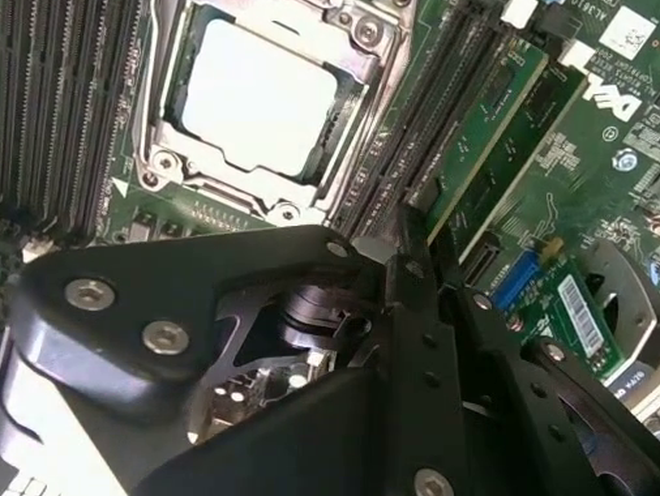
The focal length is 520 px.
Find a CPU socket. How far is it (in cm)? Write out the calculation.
Pixel: (271, 81)
Edges: (148, 67), (386, 110)
Apparent size = √((386 − 148)² + (110 − 67)²) = 242 px
Actual size ≈ 7.7 cm
Depth = focal length × actual size / apparent size = 520 × 7.7 / 242 = 16.5 cm
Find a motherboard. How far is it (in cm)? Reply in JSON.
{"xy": [582, 116], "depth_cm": 17.1}
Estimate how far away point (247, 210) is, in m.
0.190
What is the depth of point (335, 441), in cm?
7.4
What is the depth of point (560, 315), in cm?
16.8
